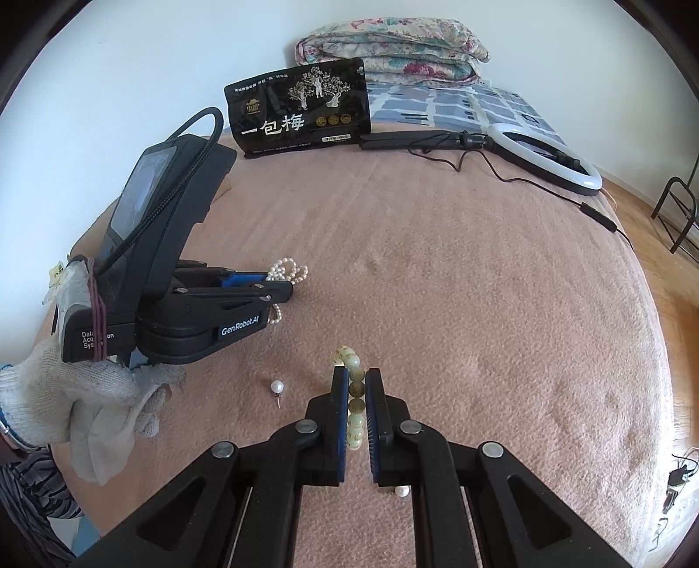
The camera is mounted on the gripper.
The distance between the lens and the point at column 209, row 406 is 17.3 cm.
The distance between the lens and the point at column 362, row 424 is 12.3 cm.
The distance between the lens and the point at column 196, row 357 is 10.9 cm.
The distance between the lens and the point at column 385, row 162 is 34.8 cm.
